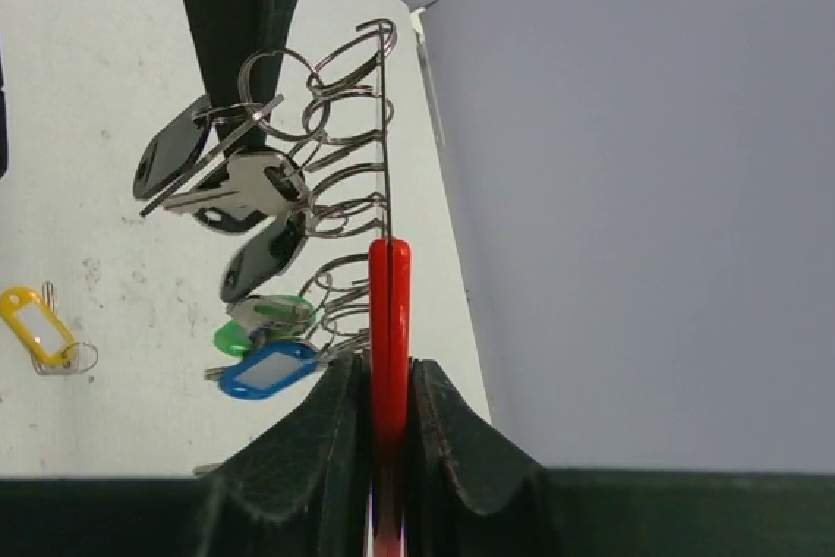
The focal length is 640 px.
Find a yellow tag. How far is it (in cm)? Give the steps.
Location: (38, 327)
Edge pixels: (7, 290), (65, 360)
Span in the image = sqrt((65 - 7)**2 + (360 - 290)**2) = 91 px
True span ~ 4.8 cm
Depth = focal length * true span / span in the image = 640 * 4.8 / 91 = 33.8 cm
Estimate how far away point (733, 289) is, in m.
0.640
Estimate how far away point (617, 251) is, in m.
0.719
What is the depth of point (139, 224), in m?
0.425
